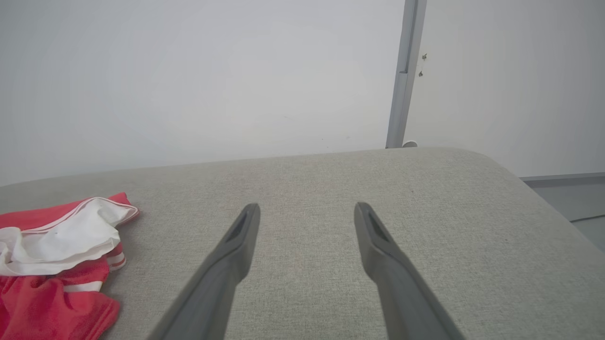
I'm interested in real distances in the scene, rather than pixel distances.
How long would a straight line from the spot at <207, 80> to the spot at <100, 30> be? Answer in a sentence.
Measured in 3D, the distance from the spot at <207, 80> to the spot at <100, 30> is 8.9 in.
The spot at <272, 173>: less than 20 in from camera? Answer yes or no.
Yes
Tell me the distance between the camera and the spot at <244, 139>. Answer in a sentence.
The spot at <244, 139> has a depth from the camera of 23.5 in.
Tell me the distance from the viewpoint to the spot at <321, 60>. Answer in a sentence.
From the lens, the spot at <321, 60> is about 20.0 in away.
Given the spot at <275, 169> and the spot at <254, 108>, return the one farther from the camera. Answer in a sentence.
In terms of distance to the camera, between the spot at <275, 169> and the spot at <254, 108> the larger belongs to the spot at <254, 108>.
